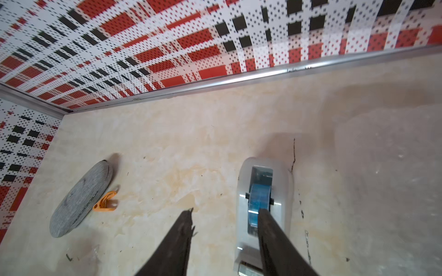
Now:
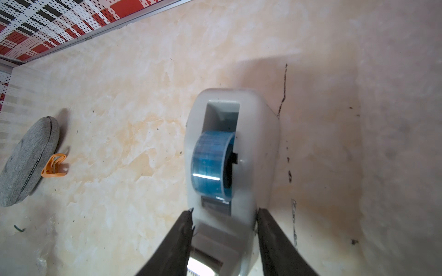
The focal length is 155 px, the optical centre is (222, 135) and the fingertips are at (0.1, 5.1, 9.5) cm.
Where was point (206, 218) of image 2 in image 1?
[253, 242]
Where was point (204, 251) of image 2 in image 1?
[254, 265]
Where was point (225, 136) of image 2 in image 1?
[266, 188]
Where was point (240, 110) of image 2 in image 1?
[273, 172]
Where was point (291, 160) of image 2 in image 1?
[302, 203]
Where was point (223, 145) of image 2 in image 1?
[267, 193]
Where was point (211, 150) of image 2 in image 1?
[259, 197]
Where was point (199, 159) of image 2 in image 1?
[253, 202]
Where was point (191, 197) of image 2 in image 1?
[244, 228]
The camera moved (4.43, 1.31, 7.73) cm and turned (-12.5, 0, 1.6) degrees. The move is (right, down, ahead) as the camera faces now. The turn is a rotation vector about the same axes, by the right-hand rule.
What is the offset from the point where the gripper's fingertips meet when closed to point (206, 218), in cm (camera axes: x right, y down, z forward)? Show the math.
Same point in image 1: (253, 242)
Lens distortion: small
Corrected for the turn = (253, 242) rotated by (12.5, 0, -1.6) degrees = (252, 197)
Parallax in x = 252 − 206 = 46 px
Pixels from centre = 252 − 222 = 30 px
Depth = (focal length × move right − pixels from centre × move ahead) / parallax = (155 × 4.43 − 30 × 7.73) / 46 = (686.65 − 231.9) / 46 = 454.75 / 46 = 9.9 cm
Right of the camera ≈ -1.0 cm
Down from the camera ≈ 4.9 cm
From the fingertips = (right, down, depth) − fingertips = (-1.0, 4.9, 9.9) − (0.1, 5.1, 9.5) = (-1.1, -0.2, 0.4) cm
Between the fingers? yes
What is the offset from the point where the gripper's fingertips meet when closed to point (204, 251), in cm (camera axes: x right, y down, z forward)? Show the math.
Same point in image 1: (254, 265)
Lens distortion: small
Corrected for the turn = (254, 265) rotated by (12.5, 0, -1.6) degrees = (252, 215)
Parallax in x = 252 − 204 = 48 px
Pixels from centre = 252 − 222 = 30 px
Depth = (focal length × move right − pixels from centre × move ahead) / parallax = (155 × 4.43 − 30 × 7.73) / 48 = (686.65 − 231.9) / 48 = 454.75 / 48 = 9.5 cm
Right of the camera ≈ -1.1 cm
Down from the camera ≈ 6.6 cm
From the fingertips = (right, down, depth) − fingertips = (-1.1, 6.6, 9.5) − (0.1, 5.1, 9.5) = (-1.2, 1.5, 0.0) cm
Between the fingers? maybe
